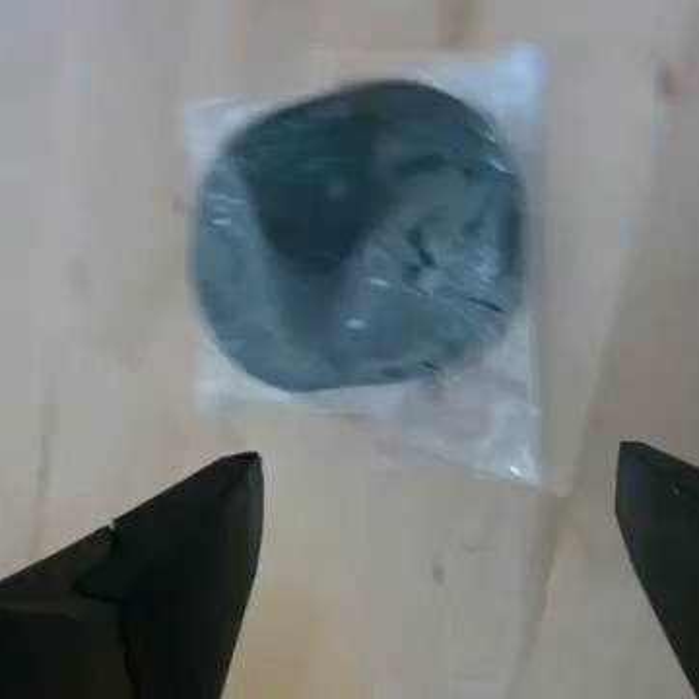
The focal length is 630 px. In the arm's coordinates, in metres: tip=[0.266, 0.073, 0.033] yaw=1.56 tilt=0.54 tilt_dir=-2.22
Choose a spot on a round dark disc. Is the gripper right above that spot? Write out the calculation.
Round dark disc: pixel (356, 261)
Going straight down, the gripper lands at: (501, 430)
Gap right in the image ≈ -0.038 m
Gap up in the image ≈ 0.042 m
Image right, in the arm's axes = (cos(yaw), sin(yaw)) = (cos(1.56), sin(1.56)) = (0.011, 1.000)
Image up, in the arm's axes = (-sin(yaw), cos(yaw)) = (-1.000, 0.011)
Move = gap right · image right + gap up · image up = -0.038 · (0.011, 1.000) + 0.042 · (-1.000, 0.011) = (-0.042, -0.038) m
New position = tip + move = (0.266, 0.073) + (-0.042, -0.038) = (0.224, 0.035) m
Length of the move = √((-0.042)² + (-0.038)²) = 0.057 m
Lined up (within 0.02 m)? 0.057 ≥ 0.02, so no
